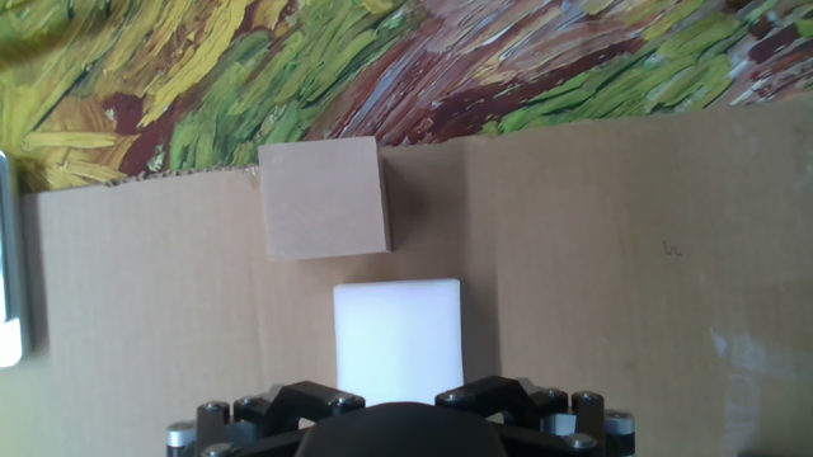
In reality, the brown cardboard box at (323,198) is 0.059 meters wide.
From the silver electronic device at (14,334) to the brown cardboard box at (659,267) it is 0.381 meters.
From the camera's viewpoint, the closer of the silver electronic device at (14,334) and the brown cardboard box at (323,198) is the brown cardboard box.
